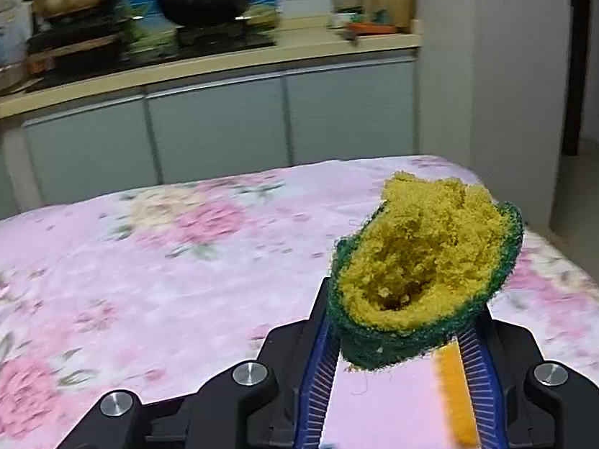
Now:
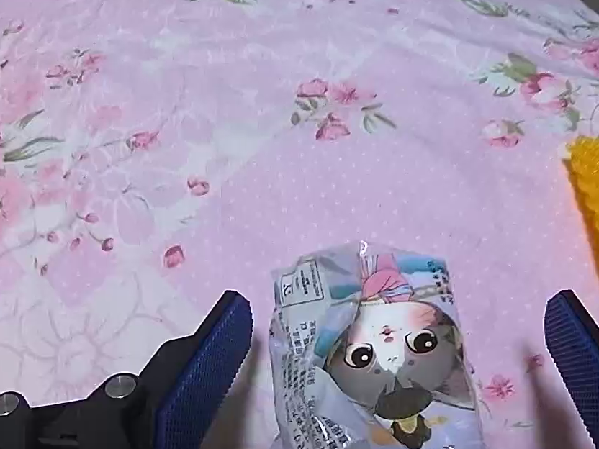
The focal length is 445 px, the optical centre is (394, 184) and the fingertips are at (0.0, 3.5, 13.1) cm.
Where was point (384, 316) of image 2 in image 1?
out of view
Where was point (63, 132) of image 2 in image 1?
[99, 366]
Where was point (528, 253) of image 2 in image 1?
[399, 430]
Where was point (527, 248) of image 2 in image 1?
[398, 427]
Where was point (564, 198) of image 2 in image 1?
[429, 389]
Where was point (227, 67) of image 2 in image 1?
[204, 317]
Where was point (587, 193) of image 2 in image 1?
[444, 384]
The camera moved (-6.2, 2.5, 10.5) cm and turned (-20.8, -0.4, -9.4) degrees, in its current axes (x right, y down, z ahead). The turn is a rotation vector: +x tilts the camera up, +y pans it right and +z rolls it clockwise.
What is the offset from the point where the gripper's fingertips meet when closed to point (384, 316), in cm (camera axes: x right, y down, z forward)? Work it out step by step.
Match in image 1: out of view, so can't triangulate
Depth by eye ≈ 11.5 cm
Right of the camera = (x - centre x) × depth / focal length = (384 - 394) × 11.5 / 445 = -0.3 cm
Down from the camera = (y - centre y) × depth / focal length = (316 - 184) × 11.5 / 445 = 3.4 cm
From the fingertips = (right, down, depth) - fingertips = (-0.3, 3.4, 11.5) - (0.0, 3.5, 13.1) = (-0.3, -0.1, -1.6) cm
Would closing now pinch that exact spot? yes
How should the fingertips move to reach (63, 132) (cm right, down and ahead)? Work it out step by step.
Match in image 1: (99, 366)
Lens distortion: too large to triangulate
Depth by eye ≈ 17.4 cm
Right of the camera ≈ -16.3 cm
Down from the camera ≈ -2.6 cm
From the fingertips = (right, down, depth) - fingertips = (-16.3, -2.6, 17.4) - (0.0, 3.5, 13.1) = (-16.3, -6.1, 4.3) cm
Would closing now pinch that exact spot? no
